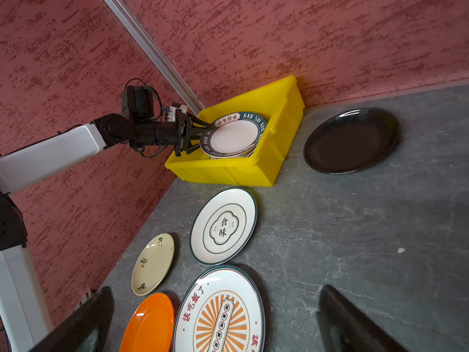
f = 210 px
Prompt: Would the gripper's fingertips be past the orange plate at <144, 350> after a 300 mm push forward? True or false?
Response: true

Prompt: Is the yellow plastic bin at <285, 113> more than 700 mm distant from the gripper fingertips along a straight line? True or false?
Response: false

Prompt: The yellow plastic bin at <285, 113> doesn't move. Which way, right or left, does the orange plate at <144, 350> need to travel in the image to reach it?
Response: right

Prompt: Horizontally, relative to the black plate at <355, 138>, is the orange plate at <144, 350> left or right in the picture?
Response: left

